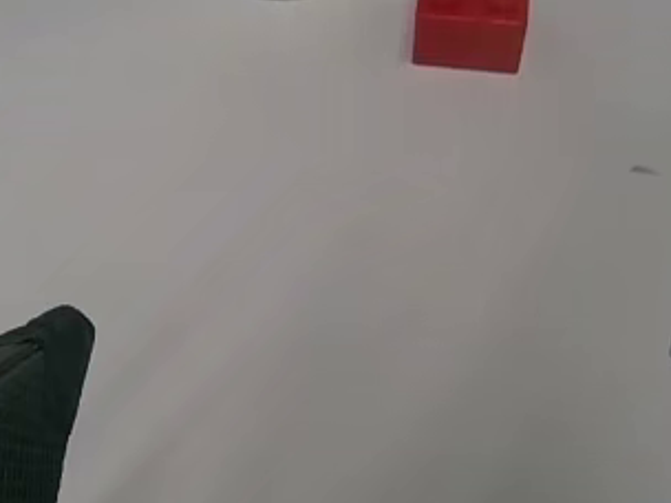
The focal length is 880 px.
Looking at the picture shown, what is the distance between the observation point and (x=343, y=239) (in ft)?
0.75

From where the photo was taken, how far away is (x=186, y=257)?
0.746 ft

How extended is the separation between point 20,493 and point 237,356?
131 millimetres

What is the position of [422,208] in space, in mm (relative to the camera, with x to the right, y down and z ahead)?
(23, -11, 234)

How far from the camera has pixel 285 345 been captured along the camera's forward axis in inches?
8.27

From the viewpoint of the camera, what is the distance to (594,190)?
0.23 m

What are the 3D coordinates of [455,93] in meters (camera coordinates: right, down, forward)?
(0.035, -0.046, 0.258)

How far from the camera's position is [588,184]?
0.772 feet

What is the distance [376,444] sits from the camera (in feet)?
0.63

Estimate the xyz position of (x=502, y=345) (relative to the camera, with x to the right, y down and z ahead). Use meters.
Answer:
(0.039, 0.022, 0.204)

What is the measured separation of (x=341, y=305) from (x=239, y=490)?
0.05 meters

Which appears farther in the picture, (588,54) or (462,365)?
(588,54)

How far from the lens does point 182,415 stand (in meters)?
0.20

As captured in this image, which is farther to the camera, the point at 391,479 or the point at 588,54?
the point at 588,54

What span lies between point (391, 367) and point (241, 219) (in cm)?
6.0

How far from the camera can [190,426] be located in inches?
7.81

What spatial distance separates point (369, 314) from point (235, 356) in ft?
0.11

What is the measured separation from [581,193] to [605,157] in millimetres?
15

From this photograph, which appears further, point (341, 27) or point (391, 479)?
point (341, 27)

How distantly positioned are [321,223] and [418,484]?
7.7cm

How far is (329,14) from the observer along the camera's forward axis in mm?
281
